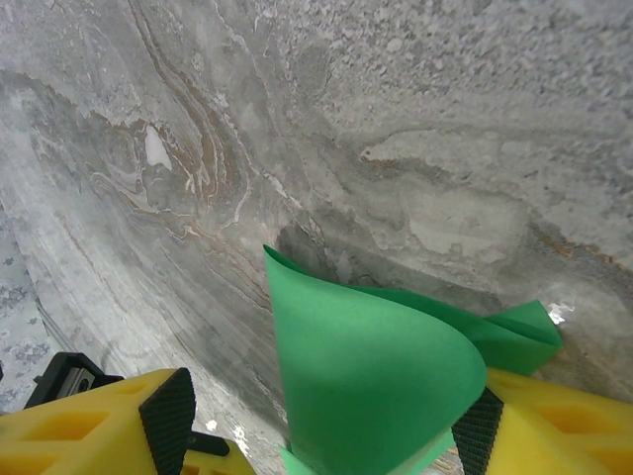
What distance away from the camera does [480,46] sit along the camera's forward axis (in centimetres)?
6.7

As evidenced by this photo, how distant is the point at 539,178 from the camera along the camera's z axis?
0.067 meters

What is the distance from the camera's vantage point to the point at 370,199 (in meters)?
0.095

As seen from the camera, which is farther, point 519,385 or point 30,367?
point 30,367

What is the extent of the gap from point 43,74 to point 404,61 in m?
0.255

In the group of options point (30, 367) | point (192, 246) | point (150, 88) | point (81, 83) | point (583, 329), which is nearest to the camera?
point (583, 329)

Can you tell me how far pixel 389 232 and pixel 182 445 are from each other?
0.226 ft

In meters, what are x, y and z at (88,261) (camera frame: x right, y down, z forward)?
(-0.185, 0.019, 0.309)

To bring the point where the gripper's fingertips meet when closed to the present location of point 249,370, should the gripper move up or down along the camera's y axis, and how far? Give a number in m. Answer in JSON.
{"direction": "down", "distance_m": 0.024}

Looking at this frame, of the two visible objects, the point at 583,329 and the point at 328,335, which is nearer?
the point at 583,329

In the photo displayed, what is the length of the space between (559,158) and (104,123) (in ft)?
0.663

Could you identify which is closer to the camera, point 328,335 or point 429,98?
point 429,98

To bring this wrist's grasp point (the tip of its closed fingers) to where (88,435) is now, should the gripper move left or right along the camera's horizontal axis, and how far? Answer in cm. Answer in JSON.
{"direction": "left", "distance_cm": 3.8}

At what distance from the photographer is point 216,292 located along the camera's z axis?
16.9cm

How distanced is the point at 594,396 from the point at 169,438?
0.278ft

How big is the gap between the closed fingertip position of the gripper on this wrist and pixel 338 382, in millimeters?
35

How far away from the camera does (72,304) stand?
1.379 feet

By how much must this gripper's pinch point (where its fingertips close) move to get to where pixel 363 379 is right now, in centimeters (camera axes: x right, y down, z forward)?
(1.3, 0.7, 2.2)

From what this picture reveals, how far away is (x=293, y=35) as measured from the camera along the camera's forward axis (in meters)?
0.094

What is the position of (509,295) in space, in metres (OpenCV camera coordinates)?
(0.039, 0.012, 0.078)

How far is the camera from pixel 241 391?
0.185 meters

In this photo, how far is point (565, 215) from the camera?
66 millimetres

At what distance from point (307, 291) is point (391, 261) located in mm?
30

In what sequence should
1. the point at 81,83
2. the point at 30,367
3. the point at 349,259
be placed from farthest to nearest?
the point at 30,367
the point at 81,83
the point at 349,259

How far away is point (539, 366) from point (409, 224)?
0.039 m

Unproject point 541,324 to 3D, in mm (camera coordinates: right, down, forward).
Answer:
(44, 17, 75)

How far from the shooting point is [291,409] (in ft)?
0.512
